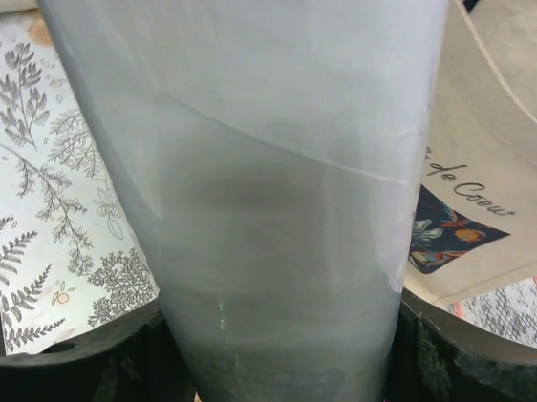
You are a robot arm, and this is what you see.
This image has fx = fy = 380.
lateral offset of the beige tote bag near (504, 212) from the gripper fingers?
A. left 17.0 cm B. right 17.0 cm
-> B.
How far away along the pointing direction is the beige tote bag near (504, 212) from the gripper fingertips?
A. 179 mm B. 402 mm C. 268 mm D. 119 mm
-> D.
